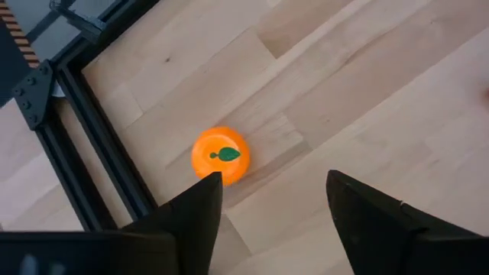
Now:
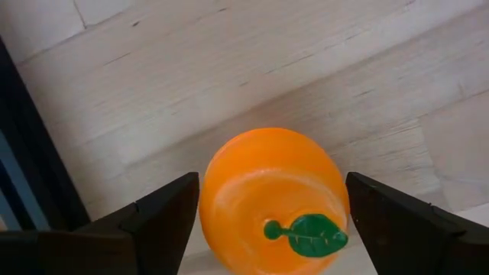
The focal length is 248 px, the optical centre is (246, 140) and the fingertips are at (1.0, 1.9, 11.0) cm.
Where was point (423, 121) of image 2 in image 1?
[285, 112]
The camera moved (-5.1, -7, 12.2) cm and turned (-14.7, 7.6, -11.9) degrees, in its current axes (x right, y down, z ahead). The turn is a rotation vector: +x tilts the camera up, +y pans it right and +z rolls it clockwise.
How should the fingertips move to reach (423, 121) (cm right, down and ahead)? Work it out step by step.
Match in image 1: (285, 112)
Lens distortion: small
With the camera's turn undone = (285, 112) rotated by (14.7, -7.6, 11.9) degrees = (265, 51)
Shift in x = 265 - 423 = -158 px
Pixels from centre = 265 - 246 = 19 px
Depth = (focal length * move right - pixels from centre * move ahead) / shift = (248 * (-5.1) - 19 * 12.2) / (-158) = (-1264.8 - 231.8) / (-158) = -1496.6 / (-158) = 9.5 cm
Right of the camera = (x - centre x) * depth / focal length = (423 - 246) * 9.5 / 248 = 6.8 cm
Down from the camera = (y - centre y) * depth / focal length = (121 - 140) * 9.5 / 248 = -0.7 cm
Offset = (right, down, depth) - fingertips = (6.8, -0.7, 9.5) - (1.0, 1.9, 11.0) = (5.8, -2.6, -1.5) cm
Would closing now pinch that exact spot? no
